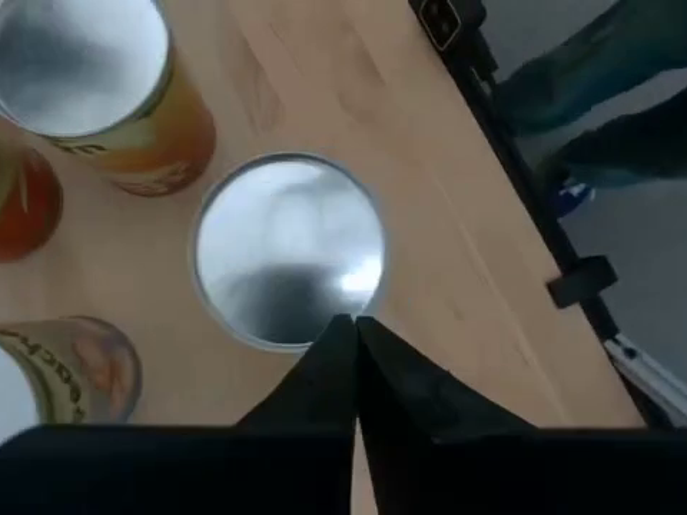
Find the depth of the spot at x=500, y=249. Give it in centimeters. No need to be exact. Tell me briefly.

Looks like 42cm.

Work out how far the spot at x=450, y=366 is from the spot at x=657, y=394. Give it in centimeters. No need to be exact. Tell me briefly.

Around 17cm, point to point.

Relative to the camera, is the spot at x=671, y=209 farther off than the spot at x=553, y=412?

yes

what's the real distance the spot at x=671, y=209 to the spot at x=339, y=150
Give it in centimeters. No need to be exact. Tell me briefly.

Around 129cm, point to point.

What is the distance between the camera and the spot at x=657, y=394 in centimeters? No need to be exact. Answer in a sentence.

The camera is 39cm from the spot at x=657, y=394.

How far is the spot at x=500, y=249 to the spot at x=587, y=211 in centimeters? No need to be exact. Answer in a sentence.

I get 104cm.

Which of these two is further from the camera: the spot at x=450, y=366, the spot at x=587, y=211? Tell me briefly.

Farther: the spot at x=587, y=211

